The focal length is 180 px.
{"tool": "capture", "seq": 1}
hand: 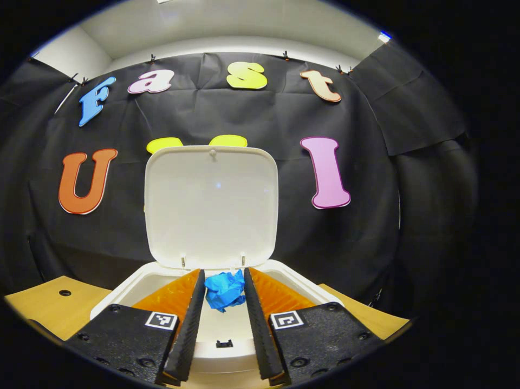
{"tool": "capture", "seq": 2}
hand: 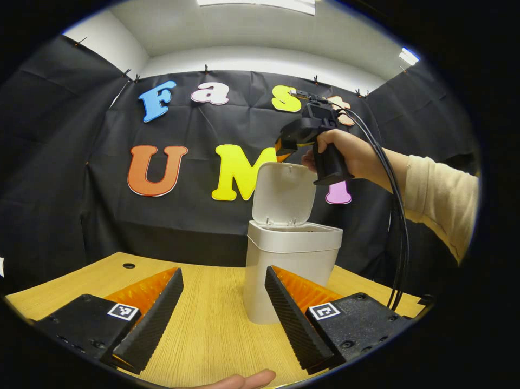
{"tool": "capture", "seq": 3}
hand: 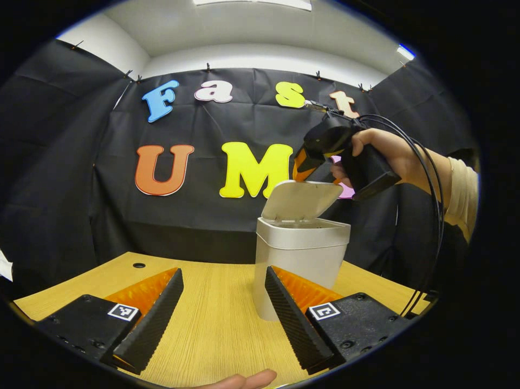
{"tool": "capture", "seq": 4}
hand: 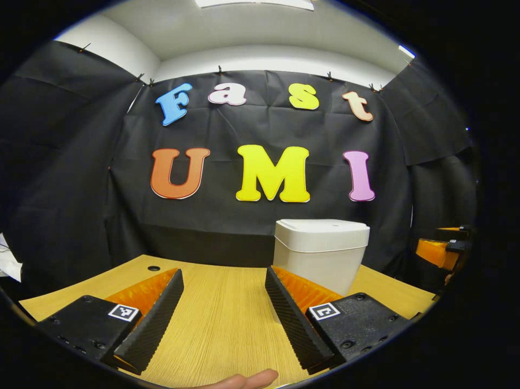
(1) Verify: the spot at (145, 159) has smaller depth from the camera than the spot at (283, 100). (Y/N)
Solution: Y.
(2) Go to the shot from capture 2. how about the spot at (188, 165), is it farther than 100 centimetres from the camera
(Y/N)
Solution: N.
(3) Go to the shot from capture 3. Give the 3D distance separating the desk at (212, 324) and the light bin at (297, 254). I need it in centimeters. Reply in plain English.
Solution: It's about 25.7 centimetres.
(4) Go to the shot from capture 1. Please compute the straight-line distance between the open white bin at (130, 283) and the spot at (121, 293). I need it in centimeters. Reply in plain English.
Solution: Close to 2.4 centimetres.
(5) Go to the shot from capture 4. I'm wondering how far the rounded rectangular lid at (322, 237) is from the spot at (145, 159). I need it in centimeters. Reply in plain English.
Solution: My estimate is 83.4 centimetres.
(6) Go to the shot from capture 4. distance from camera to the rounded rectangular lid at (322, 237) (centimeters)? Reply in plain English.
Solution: 29.7 centimetres, roughly.
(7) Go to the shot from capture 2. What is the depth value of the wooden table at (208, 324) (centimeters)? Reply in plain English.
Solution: That's 26.5 centimetres.
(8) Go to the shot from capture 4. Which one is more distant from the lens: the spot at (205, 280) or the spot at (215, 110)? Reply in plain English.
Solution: I'd go with the spot at (215, 110).
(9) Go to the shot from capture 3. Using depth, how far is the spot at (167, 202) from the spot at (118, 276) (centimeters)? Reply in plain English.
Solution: My estimate is 42.9 centimetres.
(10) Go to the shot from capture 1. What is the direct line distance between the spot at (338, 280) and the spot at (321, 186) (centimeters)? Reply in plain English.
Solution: Somewhere around 39.5 centimetres.
